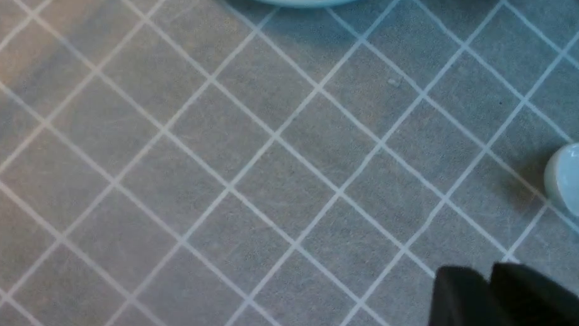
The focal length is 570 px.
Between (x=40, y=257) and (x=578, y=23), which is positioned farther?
(x=578, y=23)

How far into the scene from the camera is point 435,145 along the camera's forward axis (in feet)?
1.097

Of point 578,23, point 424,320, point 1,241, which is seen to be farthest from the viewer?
point 578,23

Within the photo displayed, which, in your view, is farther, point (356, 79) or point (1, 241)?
point (356, 79)

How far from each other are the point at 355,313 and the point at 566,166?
14.2cm

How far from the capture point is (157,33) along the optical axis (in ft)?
1.041

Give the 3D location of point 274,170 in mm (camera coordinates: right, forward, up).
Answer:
(-8, 319, -4)

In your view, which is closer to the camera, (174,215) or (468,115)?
(174,215)

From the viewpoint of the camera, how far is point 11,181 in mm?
298

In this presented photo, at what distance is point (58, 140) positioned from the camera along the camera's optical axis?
304 millimetres

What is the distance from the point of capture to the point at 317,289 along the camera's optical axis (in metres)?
0.315

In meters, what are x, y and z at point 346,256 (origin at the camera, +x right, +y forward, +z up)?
(0.032, 0.319, -0.052)

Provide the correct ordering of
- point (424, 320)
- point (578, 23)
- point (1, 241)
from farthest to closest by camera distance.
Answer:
point (578, 23)
point (424, 320)
point (1, 241)

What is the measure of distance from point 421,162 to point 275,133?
0.282 ft

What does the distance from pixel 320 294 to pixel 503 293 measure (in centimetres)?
22.0

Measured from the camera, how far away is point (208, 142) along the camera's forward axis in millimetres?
316

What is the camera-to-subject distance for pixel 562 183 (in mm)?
314

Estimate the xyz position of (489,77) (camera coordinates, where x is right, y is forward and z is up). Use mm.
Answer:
(119, 344, 51)

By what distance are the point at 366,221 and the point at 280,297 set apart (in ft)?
0.210

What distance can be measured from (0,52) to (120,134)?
0.077m

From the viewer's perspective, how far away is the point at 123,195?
30.6 centimetres

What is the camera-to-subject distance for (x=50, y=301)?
0.294 metres

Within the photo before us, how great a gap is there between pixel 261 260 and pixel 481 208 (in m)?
0.131
